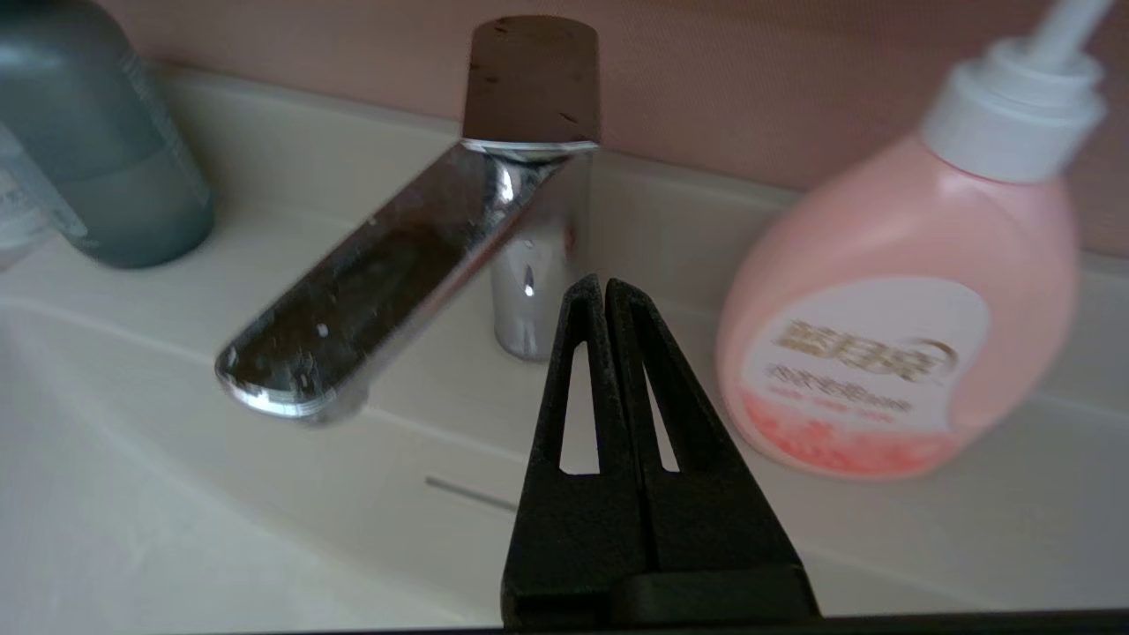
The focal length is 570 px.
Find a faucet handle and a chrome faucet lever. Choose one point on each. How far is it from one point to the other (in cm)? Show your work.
Faucet handle: pixel (531, 108), depth ≈ 17.5 cm
Chrome faucet lever: pixel (491, 205), depth ≈ 19.2 cm
Difference in the image plane ≈ 3.0 cm
Depth difference = 19.2 − 17.5 = 1.7 cm
Total distance = √(difference in the image plane² + depth difference²) = √(3.0² + 1.7²) = 3.4 cm
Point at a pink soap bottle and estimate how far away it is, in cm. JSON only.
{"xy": [900, 305], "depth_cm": 17.6}
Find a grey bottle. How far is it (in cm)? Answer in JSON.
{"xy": [119, 188], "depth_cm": 29.0}
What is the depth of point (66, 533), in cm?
31.5
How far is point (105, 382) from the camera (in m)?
0.323
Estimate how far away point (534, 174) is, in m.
0.189
